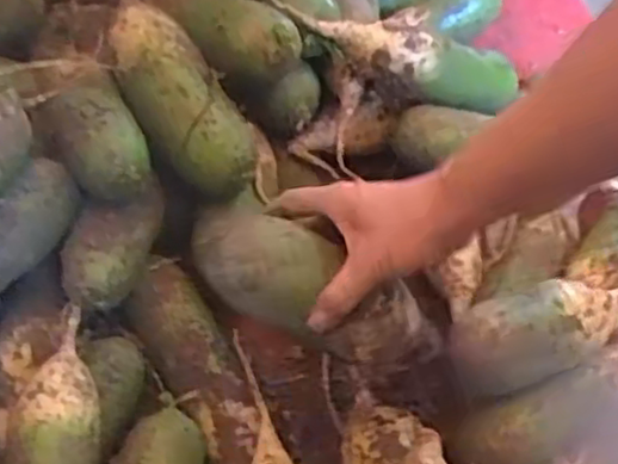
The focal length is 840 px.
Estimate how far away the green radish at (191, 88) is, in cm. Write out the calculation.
Edges: (117, 7), (241, 190)
Real size ≈ 17.3 cm
Apparent size = √((241 - 117)² + (190 - 7)²) = 221 px
Depth = focal length × real size / apparent size = 840 × 17.3 / 221 = 65.8 cm
